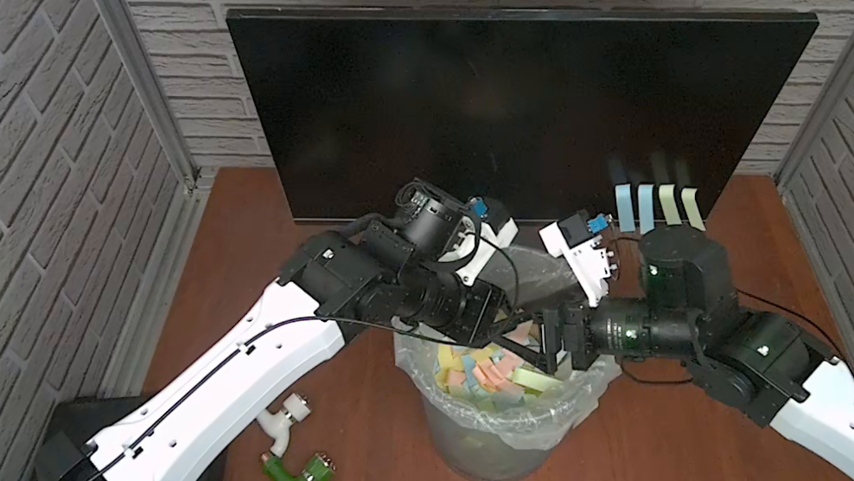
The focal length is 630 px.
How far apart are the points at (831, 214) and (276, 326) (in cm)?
104.0
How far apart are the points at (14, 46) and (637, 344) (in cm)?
80.7
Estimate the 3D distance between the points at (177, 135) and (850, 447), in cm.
113.5
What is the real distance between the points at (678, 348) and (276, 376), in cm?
34.7
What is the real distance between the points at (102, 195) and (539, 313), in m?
0.751
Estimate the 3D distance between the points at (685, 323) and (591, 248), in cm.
11.8
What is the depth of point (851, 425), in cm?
46.2
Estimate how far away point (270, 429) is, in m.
0.894
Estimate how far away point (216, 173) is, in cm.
123.3
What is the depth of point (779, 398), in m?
0.481
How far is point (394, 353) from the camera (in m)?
0.684
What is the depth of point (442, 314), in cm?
60.4
